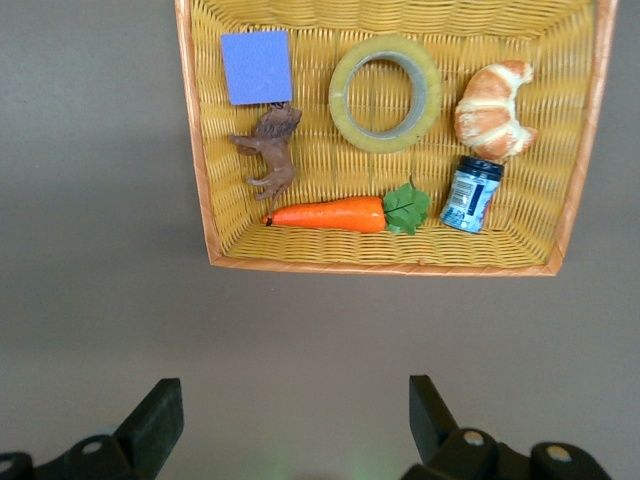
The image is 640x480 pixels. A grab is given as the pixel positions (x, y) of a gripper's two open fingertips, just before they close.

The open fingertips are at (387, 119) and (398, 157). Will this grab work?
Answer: Yes

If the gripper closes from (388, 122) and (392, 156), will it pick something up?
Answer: Yes

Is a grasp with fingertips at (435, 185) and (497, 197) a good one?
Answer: Yes

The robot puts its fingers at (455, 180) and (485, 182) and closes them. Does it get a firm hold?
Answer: No

